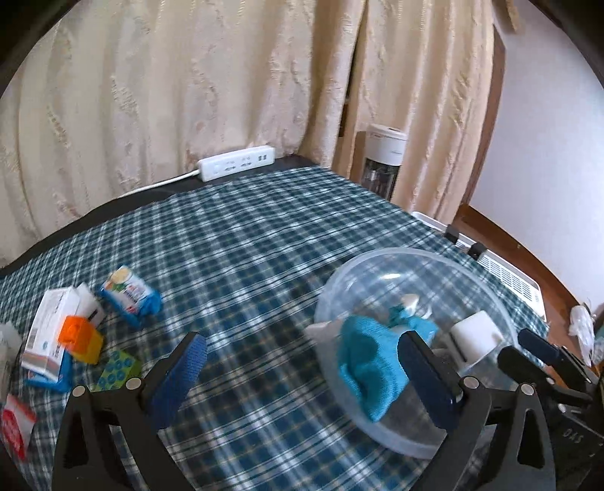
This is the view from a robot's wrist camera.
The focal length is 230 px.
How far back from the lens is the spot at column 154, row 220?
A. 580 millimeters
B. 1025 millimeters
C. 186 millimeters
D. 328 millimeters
D. 328 millimeters
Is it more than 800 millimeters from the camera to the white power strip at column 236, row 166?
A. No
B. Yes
A. No
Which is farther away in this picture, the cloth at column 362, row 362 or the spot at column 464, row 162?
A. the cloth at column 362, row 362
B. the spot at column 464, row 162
B. the spot at column 464, row 162
